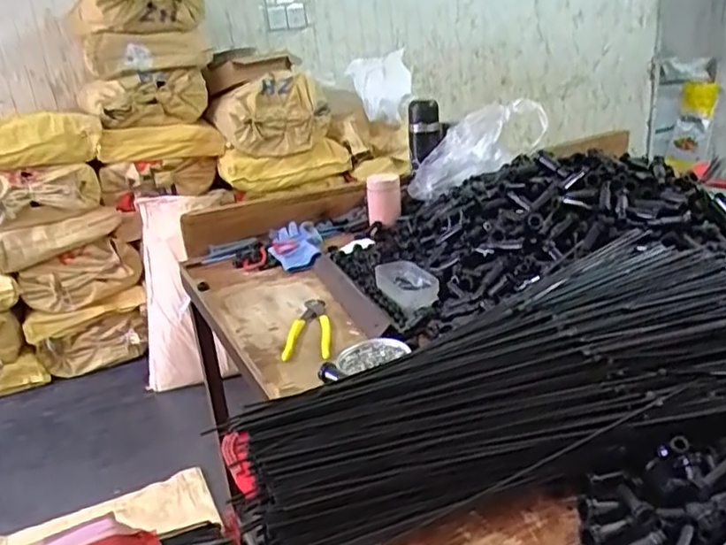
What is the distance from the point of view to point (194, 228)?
1.19m

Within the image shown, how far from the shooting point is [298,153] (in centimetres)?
216.6

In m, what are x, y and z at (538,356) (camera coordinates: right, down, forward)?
(0.159, 0.076, 0.577)

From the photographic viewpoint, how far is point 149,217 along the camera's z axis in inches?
80.90

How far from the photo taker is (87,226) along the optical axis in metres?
2.15

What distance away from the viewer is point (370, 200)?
1.20 m

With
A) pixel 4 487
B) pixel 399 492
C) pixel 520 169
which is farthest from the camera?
pixel 4 487

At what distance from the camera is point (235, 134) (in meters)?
2.20

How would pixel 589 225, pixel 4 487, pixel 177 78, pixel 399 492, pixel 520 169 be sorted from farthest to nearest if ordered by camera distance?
1. pixel 177 78
2. pixel 4 487
3. pixel 520 169
4. pixel 589 225
5. pixel 399 492

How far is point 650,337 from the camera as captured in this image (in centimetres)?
58.7

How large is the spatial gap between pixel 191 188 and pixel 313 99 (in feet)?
1.86

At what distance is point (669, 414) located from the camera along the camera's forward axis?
534mm

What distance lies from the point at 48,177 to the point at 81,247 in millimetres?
251

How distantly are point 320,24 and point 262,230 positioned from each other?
156.8cm

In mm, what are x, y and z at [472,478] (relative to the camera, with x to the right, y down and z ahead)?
(89, 166, 515)

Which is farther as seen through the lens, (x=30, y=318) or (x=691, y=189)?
(x=30, y=318)

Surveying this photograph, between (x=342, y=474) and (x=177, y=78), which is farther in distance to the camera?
(x=177, y=78)

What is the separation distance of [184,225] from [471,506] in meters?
0.82

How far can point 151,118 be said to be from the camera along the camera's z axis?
2.12 meters

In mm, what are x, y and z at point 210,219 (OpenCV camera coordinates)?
(-282, -97, 1175)

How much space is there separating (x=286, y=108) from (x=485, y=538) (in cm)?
184.2

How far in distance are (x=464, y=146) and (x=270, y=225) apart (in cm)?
40.3

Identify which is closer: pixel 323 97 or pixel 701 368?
pixel 701 368
